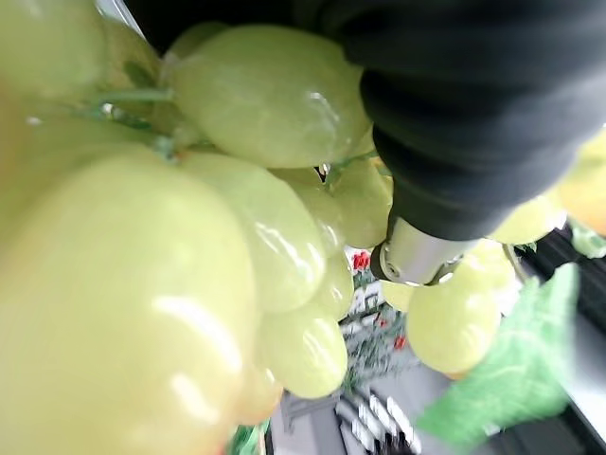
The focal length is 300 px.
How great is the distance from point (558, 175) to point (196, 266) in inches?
2.86

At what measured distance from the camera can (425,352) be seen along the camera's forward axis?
131 millimetres

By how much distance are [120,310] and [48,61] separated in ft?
0.179

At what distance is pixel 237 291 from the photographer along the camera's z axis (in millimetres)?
65

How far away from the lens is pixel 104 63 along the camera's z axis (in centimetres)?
6.8

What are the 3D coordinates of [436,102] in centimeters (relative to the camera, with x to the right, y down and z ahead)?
(2.2, -2.4, 5.1)

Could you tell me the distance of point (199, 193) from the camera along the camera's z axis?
62mm

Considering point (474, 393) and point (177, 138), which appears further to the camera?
point (474, 393)

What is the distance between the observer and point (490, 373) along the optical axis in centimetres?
19.7

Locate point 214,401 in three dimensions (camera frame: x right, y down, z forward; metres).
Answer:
(-0.019, 0.032, 0.060)

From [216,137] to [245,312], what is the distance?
0.041 metres

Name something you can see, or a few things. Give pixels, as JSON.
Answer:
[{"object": "grapes", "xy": [180, 257]}]

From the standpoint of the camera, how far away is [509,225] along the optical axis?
11.4cm

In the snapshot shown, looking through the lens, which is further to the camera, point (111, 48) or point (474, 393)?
point (474, 393)

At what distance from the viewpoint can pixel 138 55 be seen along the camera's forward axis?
76 mm

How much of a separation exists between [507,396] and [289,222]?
210 mm

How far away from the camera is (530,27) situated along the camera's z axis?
0.040 metres
